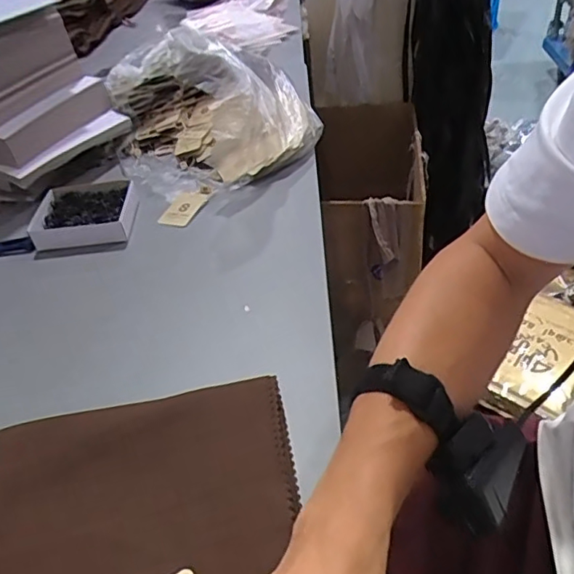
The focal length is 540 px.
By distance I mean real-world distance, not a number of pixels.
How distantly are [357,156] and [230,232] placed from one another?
776mm

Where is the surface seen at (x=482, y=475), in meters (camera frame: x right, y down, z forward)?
(0.106, 0.102, 0.293)

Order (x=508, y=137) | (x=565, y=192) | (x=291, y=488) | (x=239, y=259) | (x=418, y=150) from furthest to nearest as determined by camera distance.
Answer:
(x=508, y=137) → (x=418, y=150) → (x=239, y=259) → (x=291, y=488) → (x=565, y=192)

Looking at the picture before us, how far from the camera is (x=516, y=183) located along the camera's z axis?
0.329 meters

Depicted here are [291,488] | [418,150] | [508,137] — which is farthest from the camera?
[508,137]

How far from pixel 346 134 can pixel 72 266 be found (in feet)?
2.692

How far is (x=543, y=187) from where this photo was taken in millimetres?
312

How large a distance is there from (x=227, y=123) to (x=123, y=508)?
0.434 metres

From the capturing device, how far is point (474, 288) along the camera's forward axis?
334mm

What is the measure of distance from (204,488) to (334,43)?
3.434 feet

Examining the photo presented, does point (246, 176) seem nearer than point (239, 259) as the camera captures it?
No

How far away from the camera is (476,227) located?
0.379m

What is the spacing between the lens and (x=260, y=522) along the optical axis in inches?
13.11

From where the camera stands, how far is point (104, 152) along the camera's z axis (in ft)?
2.500

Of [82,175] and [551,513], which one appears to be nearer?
[551,513]

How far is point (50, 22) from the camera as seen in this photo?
2.264ft

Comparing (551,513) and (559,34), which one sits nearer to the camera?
(551,513)

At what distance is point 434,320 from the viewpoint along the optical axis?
335mm

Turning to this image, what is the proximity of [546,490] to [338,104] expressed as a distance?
1.015 m

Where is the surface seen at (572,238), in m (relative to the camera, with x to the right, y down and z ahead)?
(0.171, -0.029, 0.324)

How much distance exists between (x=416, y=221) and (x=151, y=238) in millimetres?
511

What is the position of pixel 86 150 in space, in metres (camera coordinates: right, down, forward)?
(-0.267, -0.182, 0.721)

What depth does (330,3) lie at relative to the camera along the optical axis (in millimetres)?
1132
